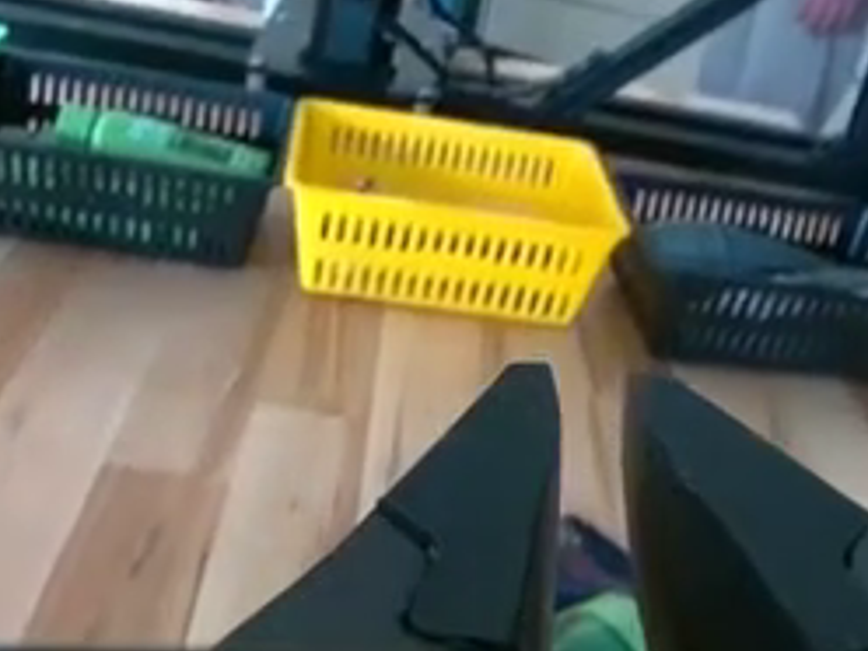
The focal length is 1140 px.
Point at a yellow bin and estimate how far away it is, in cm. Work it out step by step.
Pixel: (456, 215)
Endpoints: (294, 193), (619, 239)
Size in the image = √((619 − 294)² + (239 − 193)²) = 328 px
Actual size ≈ 14.4 cm
Depth = focal length × actual size ÷ size in the image = 1140 × 14.4 ÷ 328 = 50.0 cm
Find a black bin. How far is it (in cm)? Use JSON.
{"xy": [36, 190], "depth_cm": 49.1}
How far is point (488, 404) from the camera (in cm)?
9.6
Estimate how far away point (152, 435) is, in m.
0.405
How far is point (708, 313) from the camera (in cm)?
51.7
